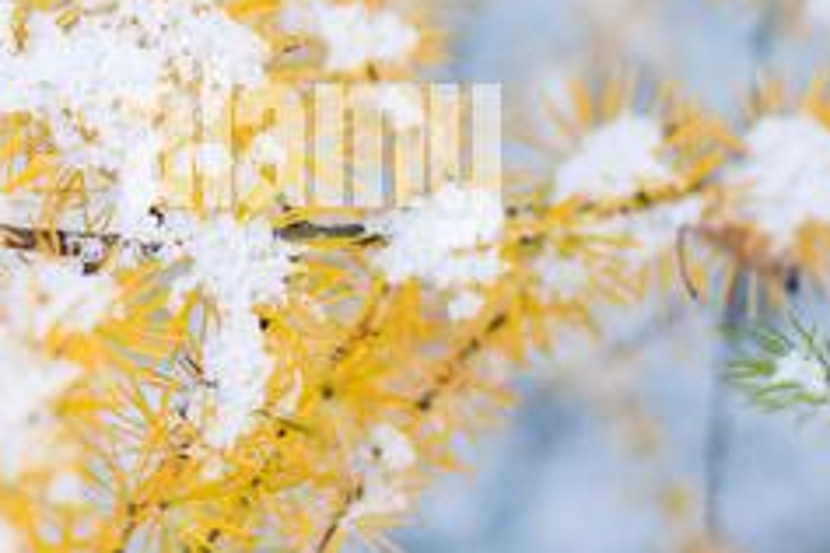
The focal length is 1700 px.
How far does the clump of snow near (x=793, y=180) lie from the point of view of this shot?
Answer: 0.305 m
Not the pixel distance, the real one: how far is the clump of snow near (x=793, y=180) from the spot at pixel (x=267, y=253)?
Answer: 0.102 m
How far is the spot at pixel (x=43, y=390) away from the spot at pixel (x=222, y=421)?
Answer: 0.035 m
distance camera the spot at pixel (x=43, y=390)
Answer: 0.237 m
is the spot at pixel (x=260, y=306) further away than 0.1 m from cam
Reply YES or NO.
Answer: YES
Tell me how far into the scene the spot at pixel (x=267, y=253) sits, measured from the camera.
Answer: 0.266 m
